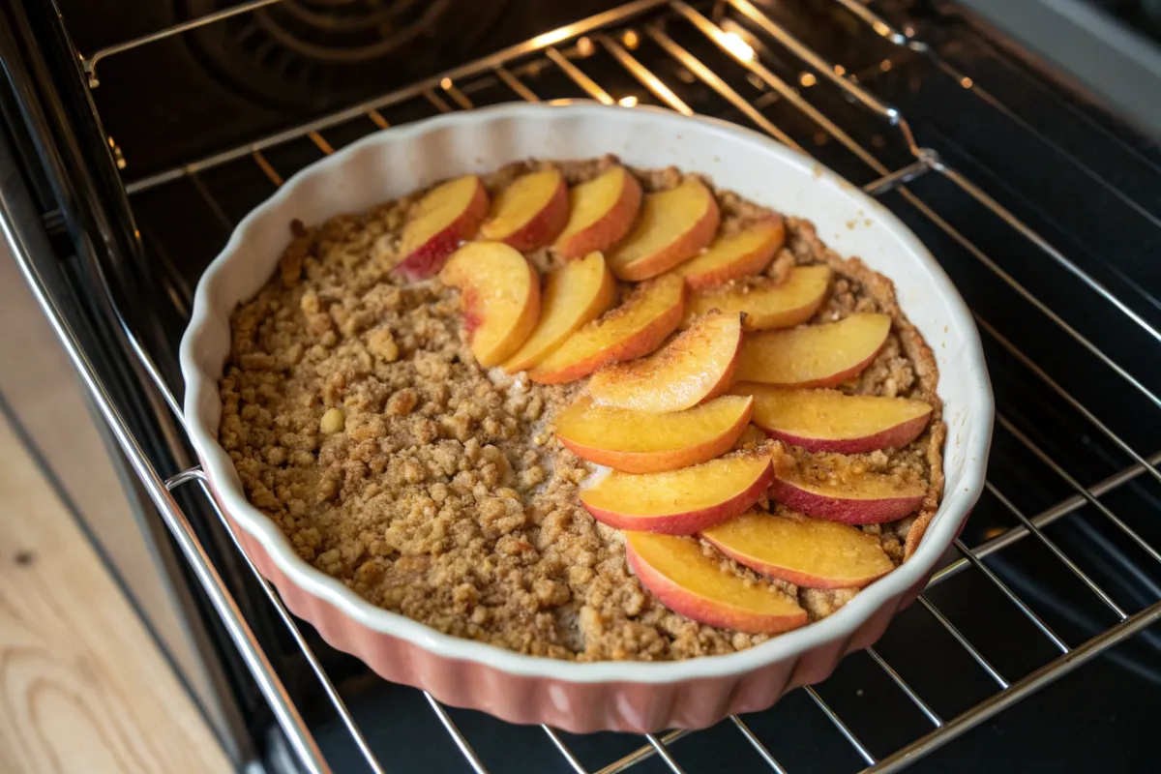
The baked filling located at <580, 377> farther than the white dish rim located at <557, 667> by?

Around 97 mm, I think.

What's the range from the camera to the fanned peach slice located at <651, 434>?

That's 590 mm.

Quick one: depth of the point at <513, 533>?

585 mm.

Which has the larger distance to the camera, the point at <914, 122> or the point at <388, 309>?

The point at <914, 122> is deeper.

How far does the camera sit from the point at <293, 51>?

It's 703 mm away.

